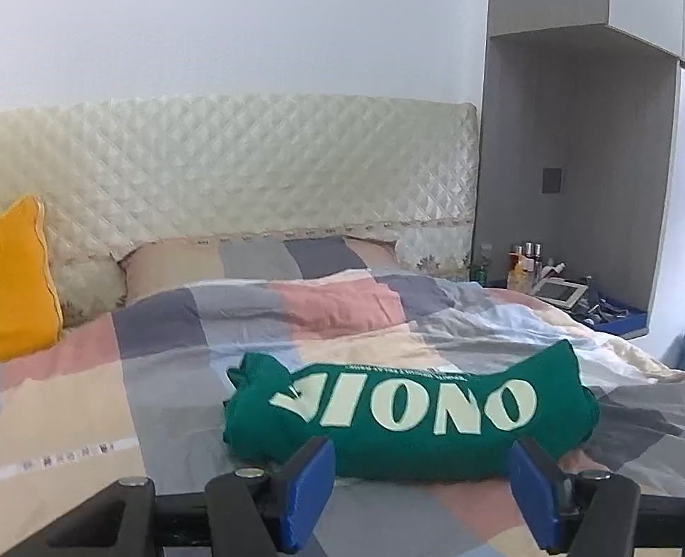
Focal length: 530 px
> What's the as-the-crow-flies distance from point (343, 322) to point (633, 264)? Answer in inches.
38.5 inches
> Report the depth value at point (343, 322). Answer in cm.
104.5 centimeters
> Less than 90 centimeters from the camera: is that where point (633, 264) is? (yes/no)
no
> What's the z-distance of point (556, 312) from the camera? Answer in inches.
45.7 inches
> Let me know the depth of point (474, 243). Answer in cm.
161.6 centimeters
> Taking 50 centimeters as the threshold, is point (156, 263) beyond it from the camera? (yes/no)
yes
